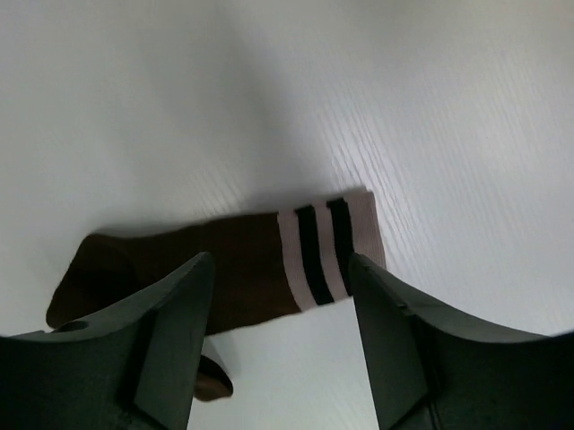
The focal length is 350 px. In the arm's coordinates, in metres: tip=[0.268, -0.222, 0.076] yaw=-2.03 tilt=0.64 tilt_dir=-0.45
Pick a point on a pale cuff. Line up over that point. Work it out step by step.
Pale cuff: pixel (327, 242)
Spot straight below the gripper: (285, 226)
Offset right in the picture ≈ 0.026 m
Offset up in the picture ≈ -0.010 m
Picture right, in the arm's axes = (cos(yaw), sin(yaw)) = (cos(-2.03), sin(-2.03)) = (-0.443, -0.896)
Picture up, in the arm's axes = (-sin(yaw), cos(yaw)) = (0.896, -0.443)
Move = offset right × picture right + offset up × picture up = 0.026 × (-0.443, -0.896) + (-0.010) × (0.896, -0.443) = (-0.020, -0.019) m
New position = tip + move = (0.268, -0.222) + (-0.020, -0.019) = (0.248, -0.241) m
Length of the move = √((-0.020)² + (-0.019)²) = 0.028 m
Lined up before the move (within 0.02 m)? 0.028 ≥ 0.02, so no
